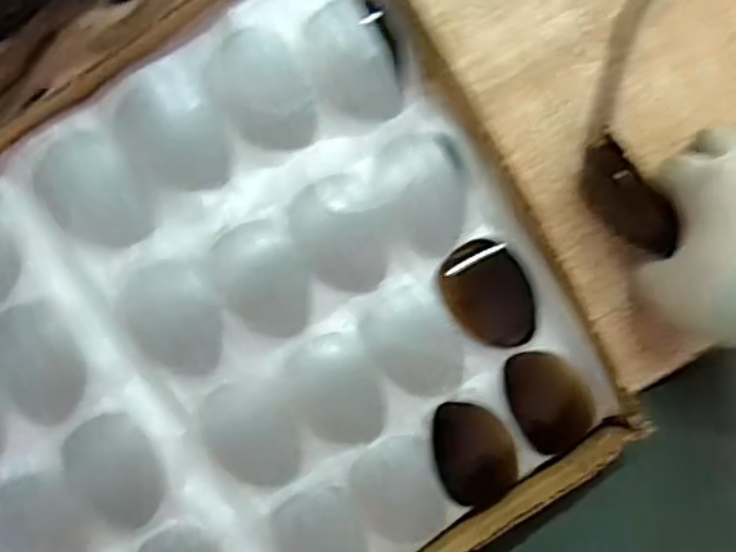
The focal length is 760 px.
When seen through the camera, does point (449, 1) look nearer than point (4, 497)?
No

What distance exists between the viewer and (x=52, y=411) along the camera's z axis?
381mm

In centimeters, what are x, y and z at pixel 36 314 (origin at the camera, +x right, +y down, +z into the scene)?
(-17.0, 2.1, 38.5)

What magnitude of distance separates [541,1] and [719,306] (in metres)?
0.195

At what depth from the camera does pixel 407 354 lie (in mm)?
406

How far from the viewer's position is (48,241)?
0.392 m

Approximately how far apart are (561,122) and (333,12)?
14.2 cm

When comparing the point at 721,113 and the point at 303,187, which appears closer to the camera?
the point at 303,187

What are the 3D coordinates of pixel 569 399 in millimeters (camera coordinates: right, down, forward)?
(115, 73, 441)

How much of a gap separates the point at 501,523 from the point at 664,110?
0.831ft

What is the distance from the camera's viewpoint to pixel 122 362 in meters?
0.391

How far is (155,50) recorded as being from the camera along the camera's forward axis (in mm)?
395

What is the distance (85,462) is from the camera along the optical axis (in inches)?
15.06

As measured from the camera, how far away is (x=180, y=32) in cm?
39.8

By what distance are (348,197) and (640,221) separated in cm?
15.5

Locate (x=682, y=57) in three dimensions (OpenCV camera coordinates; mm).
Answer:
(178, -120, 474)

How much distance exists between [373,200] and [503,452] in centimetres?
15.2

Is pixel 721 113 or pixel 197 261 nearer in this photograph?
pixel 197 261

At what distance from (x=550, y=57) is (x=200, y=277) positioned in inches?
9.09

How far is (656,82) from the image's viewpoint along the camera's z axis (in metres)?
0.470

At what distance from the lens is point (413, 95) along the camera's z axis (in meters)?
0.416
